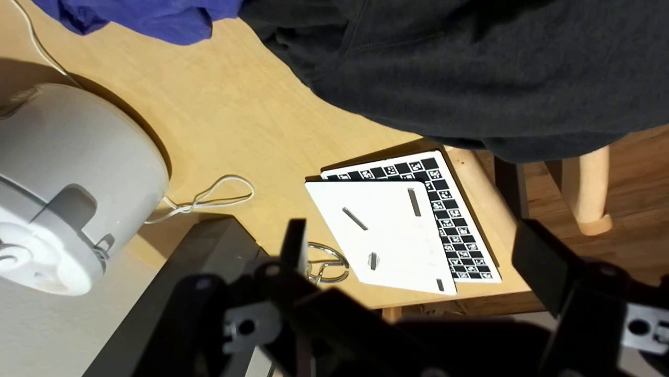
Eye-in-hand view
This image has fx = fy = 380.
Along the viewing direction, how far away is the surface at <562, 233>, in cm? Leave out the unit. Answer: 167.0
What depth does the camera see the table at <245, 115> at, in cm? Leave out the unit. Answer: 56.0
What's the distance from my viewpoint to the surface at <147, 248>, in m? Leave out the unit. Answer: 0.968
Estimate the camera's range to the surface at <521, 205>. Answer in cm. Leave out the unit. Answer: 76.7
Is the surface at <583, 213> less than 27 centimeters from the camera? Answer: no
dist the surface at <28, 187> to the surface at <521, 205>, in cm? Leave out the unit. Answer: 80.4
